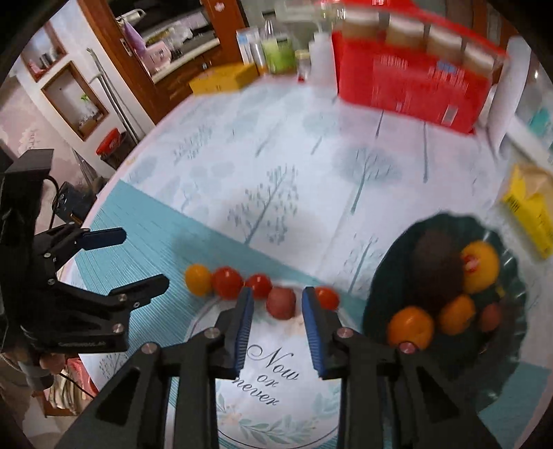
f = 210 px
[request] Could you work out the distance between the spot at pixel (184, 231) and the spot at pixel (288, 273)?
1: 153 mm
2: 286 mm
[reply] 1
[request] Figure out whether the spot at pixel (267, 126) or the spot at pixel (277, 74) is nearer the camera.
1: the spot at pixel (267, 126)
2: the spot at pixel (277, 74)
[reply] 1
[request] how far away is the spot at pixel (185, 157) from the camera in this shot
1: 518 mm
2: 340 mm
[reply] 2
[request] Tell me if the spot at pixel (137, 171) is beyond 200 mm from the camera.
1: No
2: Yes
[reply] 2
